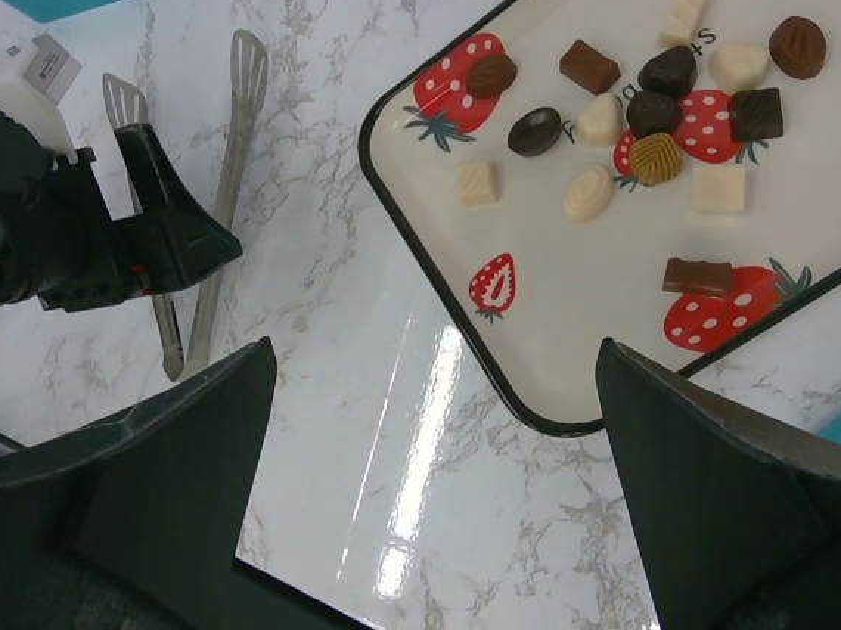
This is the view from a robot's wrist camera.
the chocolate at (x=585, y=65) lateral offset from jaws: 9.5 centimetres to the right
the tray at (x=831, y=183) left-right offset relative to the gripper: 22.0 centimetres to the right
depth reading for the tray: 31.7 centimetres
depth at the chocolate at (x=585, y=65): 36.4 centimetres
